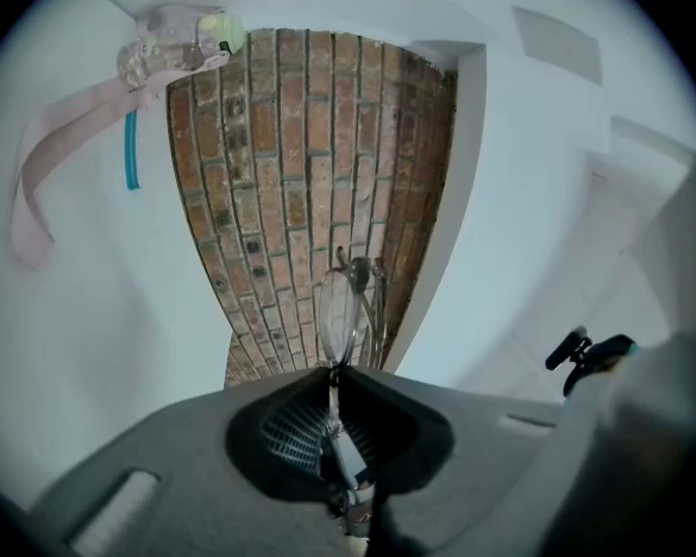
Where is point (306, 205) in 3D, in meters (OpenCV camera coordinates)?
(-0.102, -0.182, 0.420)

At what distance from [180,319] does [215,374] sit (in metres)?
0.198

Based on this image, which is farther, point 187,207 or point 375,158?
point 375,158

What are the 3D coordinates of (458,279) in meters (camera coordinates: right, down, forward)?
(0.372, 0.001, 0.556)

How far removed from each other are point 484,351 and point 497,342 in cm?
13.2

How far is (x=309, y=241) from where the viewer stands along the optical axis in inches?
18.74

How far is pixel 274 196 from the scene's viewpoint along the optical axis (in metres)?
0.381

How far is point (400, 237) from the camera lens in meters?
0.573

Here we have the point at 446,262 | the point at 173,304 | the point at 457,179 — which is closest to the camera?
the point at 173,304

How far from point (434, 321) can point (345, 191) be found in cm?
58.1

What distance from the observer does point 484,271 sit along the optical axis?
58.4 centimetres

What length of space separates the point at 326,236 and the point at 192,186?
355 mm

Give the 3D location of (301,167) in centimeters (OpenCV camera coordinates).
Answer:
(-10.4, -25.6, 36.6)

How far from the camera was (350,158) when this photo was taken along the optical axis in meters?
0.392

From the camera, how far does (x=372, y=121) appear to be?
0.356 metres

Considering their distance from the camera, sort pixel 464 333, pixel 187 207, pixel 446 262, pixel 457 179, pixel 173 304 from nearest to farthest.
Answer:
pixel 173 304 → pixel 187 207 → pixel 457 179 → pixel 446 262 → pixel 464 333

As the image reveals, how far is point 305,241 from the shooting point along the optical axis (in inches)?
18.56

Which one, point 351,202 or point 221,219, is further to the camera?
point 351,202

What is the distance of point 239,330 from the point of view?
0.568 metres

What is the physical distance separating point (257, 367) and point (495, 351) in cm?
173.8

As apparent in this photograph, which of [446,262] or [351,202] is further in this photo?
[446,262]

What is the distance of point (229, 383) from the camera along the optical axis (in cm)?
74.6

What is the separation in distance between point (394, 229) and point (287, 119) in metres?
0.412
